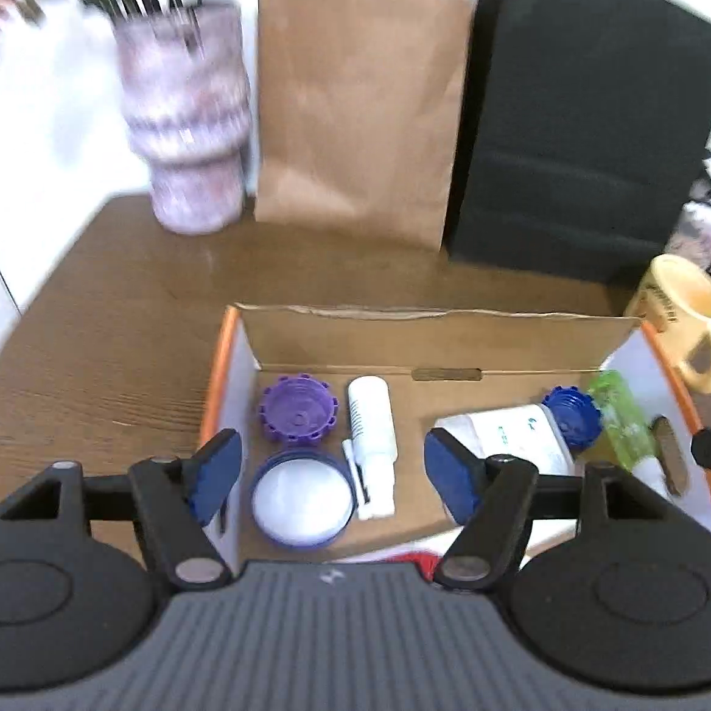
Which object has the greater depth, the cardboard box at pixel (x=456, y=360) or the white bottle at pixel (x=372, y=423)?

I think the cardboard box.

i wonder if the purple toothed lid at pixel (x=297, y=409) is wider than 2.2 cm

yes

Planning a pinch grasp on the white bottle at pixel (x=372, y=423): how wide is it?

I'd put it at 2.8 cm.

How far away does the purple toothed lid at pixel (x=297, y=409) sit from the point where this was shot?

Roughly 30.2 cm from the viewpoint.

